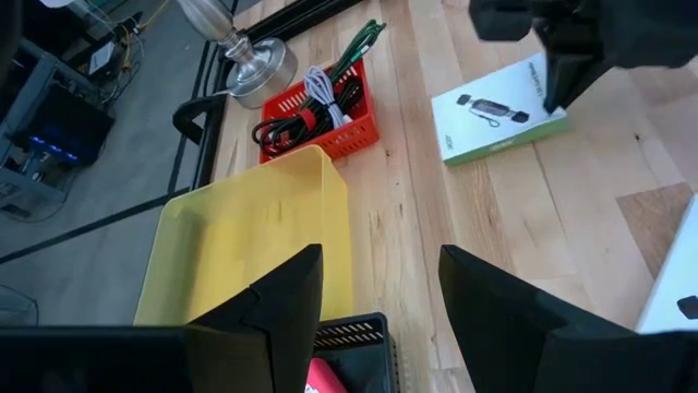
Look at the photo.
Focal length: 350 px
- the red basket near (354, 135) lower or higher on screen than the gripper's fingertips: higher
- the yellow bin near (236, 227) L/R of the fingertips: left
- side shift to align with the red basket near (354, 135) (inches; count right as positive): -0.3
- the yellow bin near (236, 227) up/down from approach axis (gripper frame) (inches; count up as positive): -5.7
